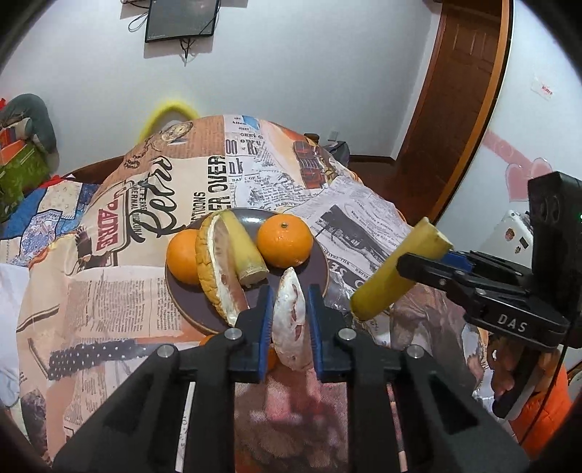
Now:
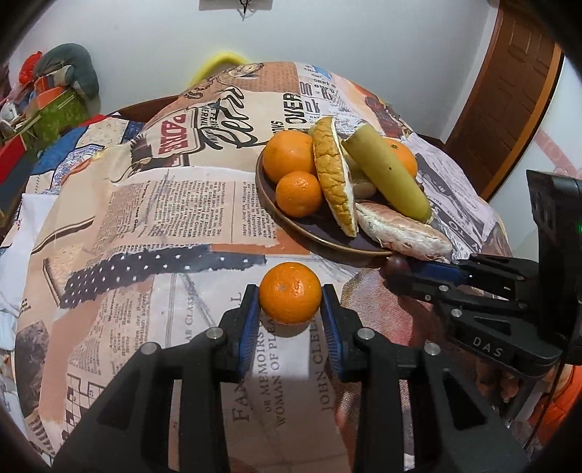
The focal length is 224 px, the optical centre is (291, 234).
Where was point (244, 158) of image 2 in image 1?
[161, 250]
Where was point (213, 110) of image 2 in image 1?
[142, 190]
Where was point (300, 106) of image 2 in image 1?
[224, 170]
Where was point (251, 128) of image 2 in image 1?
[175, 206]
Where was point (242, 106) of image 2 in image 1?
[169, 178]
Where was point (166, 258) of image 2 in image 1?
[109, 349]
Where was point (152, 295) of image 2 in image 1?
[105, 375]
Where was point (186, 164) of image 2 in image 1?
[115, 263]
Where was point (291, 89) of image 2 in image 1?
[216, 151]
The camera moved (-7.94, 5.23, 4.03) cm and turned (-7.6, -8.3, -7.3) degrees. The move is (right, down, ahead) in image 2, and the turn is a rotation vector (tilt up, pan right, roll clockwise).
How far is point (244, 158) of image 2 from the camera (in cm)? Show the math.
In image 1: (161, 250)
Lens distortion: too large to triangulate
Estimated depth ≈ 24.1 cm
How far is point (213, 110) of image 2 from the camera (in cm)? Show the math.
In image 1: (142, 190)
Lens distortion: too large to triangulate
Estimated depth ≈ 33.0 cm
